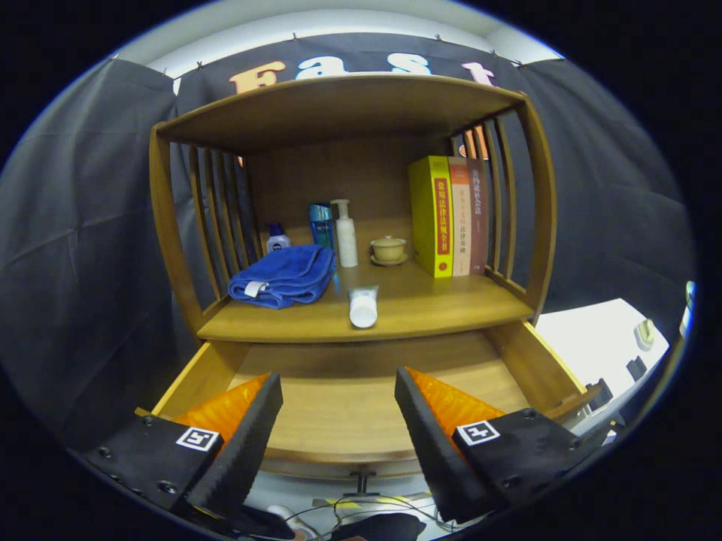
Prompt: I'm wondering how far the white tube @ (363, 306) is from the wooden cabinet @ (338, 113).
Response: About 405 mm.

Prompt: I'm wondering how far the white pump bottle @ (345, 234) is from point (347, 210).
Response: About 69 mm.

Prompt: I'm wondering how far the saucer @ (397, 262) is from the folded blue towel @ (284, 275).
Response: About 272 mm.

